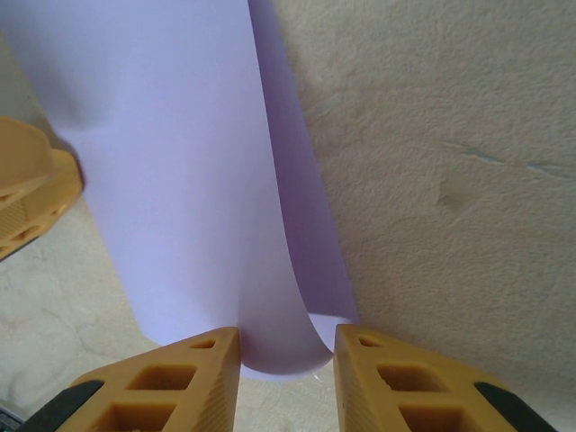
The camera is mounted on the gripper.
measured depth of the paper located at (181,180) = 10.4 cm.
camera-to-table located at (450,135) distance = 6.6 cm.
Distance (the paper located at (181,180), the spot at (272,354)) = 6.0 cm.
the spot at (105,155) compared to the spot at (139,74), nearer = The spot at (139,74).
